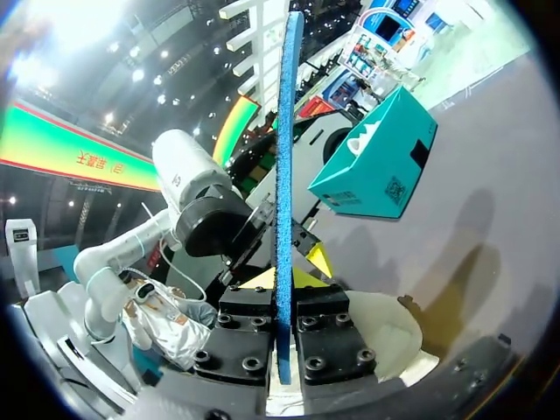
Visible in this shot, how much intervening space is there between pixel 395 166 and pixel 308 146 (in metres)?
2.500

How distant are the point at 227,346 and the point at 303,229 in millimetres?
154

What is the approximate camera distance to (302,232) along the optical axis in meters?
0.198

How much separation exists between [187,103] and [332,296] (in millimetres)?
6640

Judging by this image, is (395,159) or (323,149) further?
(323,149)

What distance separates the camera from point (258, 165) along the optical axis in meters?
2.844

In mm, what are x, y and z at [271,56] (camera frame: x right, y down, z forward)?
(-481, -5611, 5567)

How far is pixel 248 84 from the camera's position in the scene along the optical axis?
590.1 cm

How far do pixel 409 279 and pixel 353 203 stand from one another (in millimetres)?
257

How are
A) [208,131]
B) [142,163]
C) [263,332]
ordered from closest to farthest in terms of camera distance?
1. [263,332]
2. [142,163]
3. [208,131]

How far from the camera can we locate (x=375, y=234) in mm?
346

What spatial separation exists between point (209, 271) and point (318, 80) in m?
7.746

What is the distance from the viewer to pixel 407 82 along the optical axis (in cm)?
370.8

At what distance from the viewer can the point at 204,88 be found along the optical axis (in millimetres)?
4982

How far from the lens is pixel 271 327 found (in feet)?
0.218

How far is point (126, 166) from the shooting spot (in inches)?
160.36

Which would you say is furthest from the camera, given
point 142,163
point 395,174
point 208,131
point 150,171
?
point 208,131

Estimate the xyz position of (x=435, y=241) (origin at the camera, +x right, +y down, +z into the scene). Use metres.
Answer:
(0.209, 0.056, 0.188)

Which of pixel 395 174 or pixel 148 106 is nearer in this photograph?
pixel 395 174

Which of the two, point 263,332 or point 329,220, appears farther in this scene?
point 329,220

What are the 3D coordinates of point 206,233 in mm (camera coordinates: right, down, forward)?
(-80, 33, 177)

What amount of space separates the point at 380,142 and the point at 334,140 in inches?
103.96

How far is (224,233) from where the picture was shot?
0.201 metres
